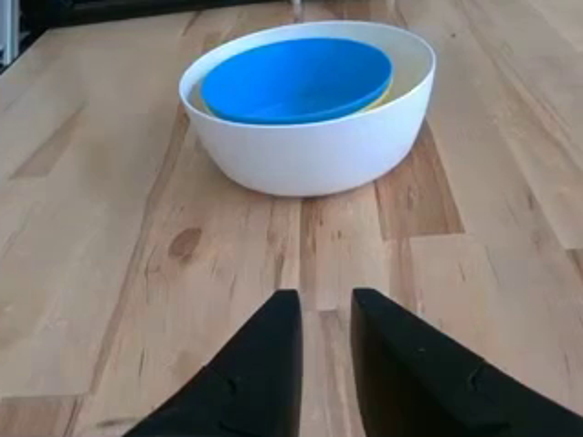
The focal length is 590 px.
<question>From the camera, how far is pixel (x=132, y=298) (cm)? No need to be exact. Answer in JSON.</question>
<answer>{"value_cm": 30}</answer>
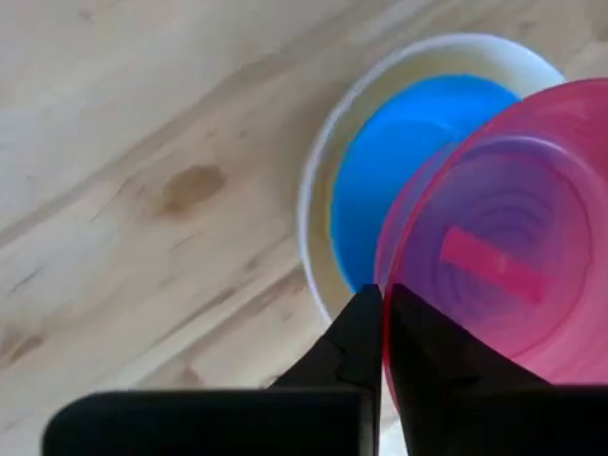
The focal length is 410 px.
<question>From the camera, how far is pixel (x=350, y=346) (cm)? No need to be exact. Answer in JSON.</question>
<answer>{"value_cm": 7}</answer>
